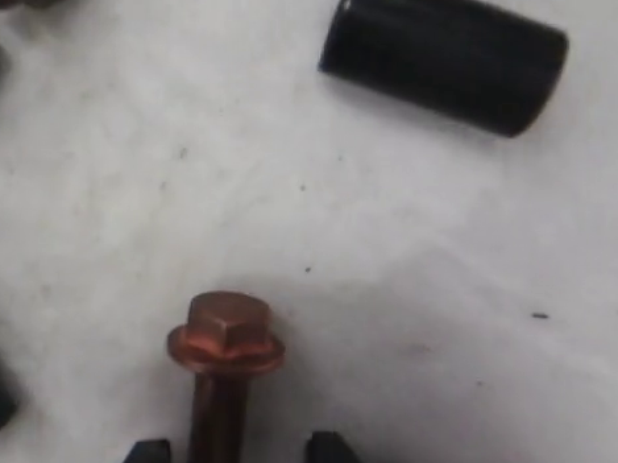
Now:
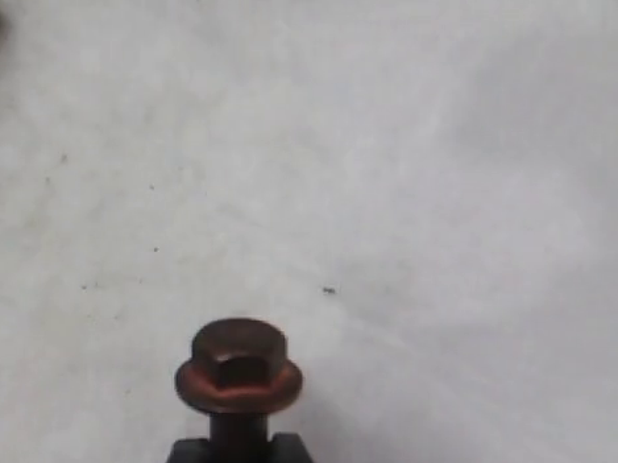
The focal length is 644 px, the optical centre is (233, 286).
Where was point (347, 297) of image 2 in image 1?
[567, 325]
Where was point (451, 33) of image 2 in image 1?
out of view
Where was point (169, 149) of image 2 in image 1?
[329, 135]
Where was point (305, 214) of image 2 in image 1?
[513, 215]
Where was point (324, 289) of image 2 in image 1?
[535, 314]
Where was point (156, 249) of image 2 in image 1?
[307, 269]
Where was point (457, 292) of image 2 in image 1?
out of view
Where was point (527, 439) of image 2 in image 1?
out of view
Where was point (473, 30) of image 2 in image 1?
out of view
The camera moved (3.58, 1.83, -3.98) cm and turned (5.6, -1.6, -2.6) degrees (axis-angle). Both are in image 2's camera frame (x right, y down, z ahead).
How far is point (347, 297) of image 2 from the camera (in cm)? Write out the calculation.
In image 1: (567, 325)
Lens distortion: small
Corrected for the turn = (567, 325) rotated by (-5.6, 1.6, 2.6) degrees = (591, 406)
Disparity in x = 591 − 347 = 244 px
Pixels from centre = 591 − 233 = 358 px
Depth = (focal length × move right − pixels from centre × move ahead) / disparity = (644 × 3.58 − 358 × (-3.98)) / 244 = (2305.52 − (-1424.84)) / 244 = 3730.36 / 244 = 15.3 cm
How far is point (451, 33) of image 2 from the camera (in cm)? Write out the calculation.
In image 1: out of view, so can't triangulate
Depth ≈ 14.5 cm
